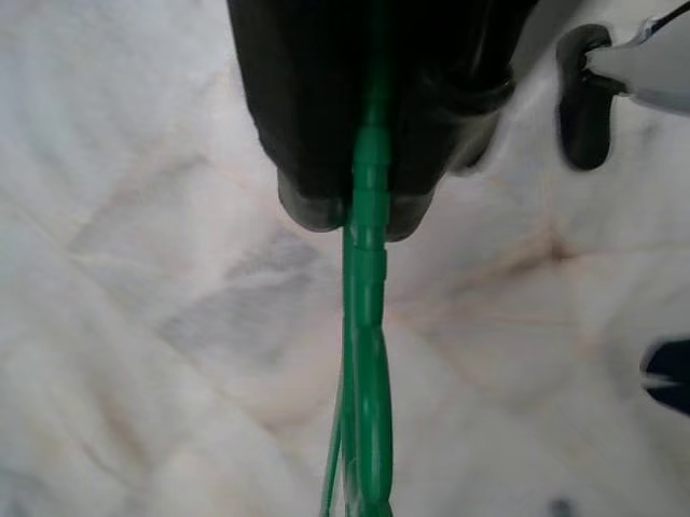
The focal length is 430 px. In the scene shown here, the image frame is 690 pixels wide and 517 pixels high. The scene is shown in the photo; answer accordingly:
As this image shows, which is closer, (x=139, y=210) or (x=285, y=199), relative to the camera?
(x=285, y=199)

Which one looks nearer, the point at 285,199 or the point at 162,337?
the point at 285,199

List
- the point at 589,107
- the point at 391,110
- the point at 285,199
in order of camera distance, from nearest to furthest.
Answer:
the point at 391,110 < the point at 285,199 < the point at 589,107

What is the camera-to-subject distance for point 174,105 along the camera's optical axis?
61.7 cm

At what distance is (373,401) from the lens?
0.066 m

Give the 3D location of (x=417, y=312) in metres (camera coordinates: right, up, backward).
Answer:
(0.104, -0.067, -0.614)

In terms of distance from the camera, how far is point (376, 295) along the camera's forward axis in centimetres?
7.0

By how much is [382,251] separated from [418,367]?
0.577 m

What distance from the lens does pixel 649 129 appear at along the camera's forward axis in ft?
1.923

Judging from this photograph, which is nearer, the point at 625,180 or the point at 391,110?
the point at 391,110

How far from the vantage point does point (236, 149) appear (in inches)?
24.23

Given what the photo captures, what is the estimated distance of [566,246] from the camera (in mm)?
602

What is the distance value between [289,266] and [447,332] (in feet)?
0.805

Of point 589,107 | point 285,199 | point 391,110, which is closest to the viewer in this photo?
point 391,110

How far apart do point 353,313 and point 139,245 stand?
64.3 centimetres

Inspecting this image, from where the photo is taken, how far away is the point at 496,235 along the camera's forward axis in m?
0.606

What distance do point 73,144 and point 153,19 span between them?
217mm

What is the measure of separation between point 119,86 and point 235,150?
0.197 meters

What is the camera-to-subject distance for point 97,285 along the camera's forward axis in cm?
64.4

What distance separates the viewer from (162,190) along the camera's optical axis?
2.055 feet

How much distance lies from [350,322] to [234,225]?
1.904 ft

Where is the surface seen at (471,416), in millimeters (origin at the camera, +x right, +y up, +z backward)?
(184, -217, -619)

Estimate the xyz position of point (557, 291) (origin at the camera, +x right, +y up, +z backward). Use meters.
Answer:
(0.302, -0.035, -0.606)
